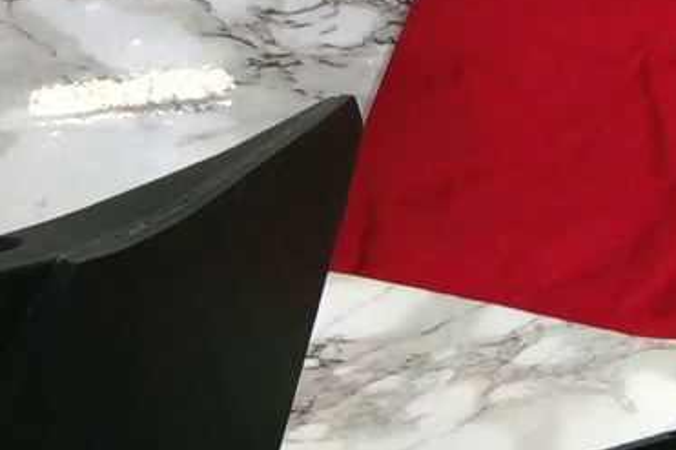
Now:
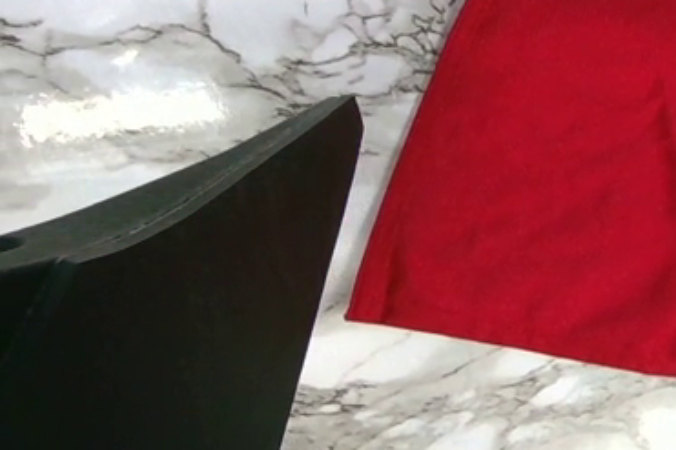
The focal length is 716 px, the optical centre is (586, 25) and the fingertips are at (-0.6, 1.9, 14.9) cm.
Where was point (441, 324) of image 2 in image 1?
[417, 277]
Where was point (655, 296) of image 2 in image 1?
[638, 254]
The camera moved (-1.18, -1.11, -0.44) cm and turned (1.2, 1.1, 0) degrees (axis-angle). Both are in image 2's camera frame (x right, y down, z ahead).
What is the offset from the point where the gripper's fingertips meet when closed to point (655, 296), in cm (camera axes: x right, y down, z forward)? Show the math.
In image 1: (638, 254)
Lens distortion: small
Without the rotation = (638, 254) rotated by (-1.2, -1.1, 0) degrees = (625, 270)
Disparity in x = 625 - 655 = -30 px
Pixels from centre = 625 - 586 = 39 px
Depth = (focal length × move right - pixels from centre × move ahead) / disparity = (716 × (-1.18) - 39 × (-0.44)) / (-30) = (-844.88 - (-17.16)) / (-30) = -827.72 / (-30) = 27.6 cm
Right of the camera = (x - centre x) × depth / focal length = (655 - 586) × 27.6 / 716 = 2.7 cm
Down from the camera = (y - centre y) × depth / focal length = (296 - 25) × 27.6 / 716 = 10.4 cm
Offset = (right, down, depth) - fingertips = (2.7, 10.4, 27.6) - (-0.6, 1.9, 14.9) = (3.3, 8.5, 12.7) cm
Between the fingers? no
